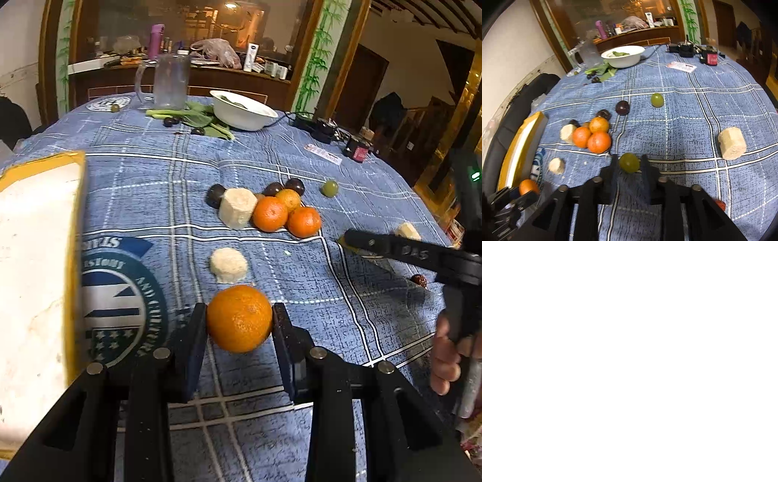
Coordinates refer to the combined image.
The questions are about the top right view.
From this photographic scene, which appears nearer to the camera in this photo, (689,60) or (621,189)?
(621,189)

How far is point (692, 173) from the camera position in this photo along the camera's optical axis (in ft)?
0.372

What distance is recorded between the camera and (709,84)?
7.73 inches

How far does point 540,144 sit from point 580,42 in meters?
1.441

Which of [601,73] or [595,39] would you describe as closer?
[601,73]

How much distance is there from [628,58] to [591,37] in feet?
3.988

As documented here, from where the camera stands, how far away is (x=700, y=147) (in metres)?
0.129

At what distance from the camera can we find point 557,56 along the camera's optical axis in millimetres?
1080

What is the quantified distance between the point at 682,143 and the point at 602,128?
0.397 feet

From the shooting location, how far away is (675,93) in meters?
0.206

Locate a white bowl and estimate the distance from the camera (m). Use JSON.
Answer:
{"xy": [622, 56], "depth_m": 0.290}

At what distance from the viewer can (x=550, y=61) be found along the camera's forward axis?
1.182m

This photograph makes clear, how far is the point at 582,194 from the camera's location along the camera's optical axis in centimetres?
6.2

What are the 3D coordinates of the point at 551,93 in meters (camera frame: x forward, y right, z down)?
(0.466, -0.396, -0.178)

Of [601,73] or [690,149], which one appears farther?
[601,73]

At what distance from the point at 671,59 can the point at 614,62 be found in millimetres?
196

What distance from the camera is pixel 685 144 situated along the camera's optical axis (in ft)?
0.456

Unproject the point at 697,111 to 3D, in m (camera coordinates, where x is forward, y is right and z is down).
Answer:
(0.167, 0.117, -0.028)
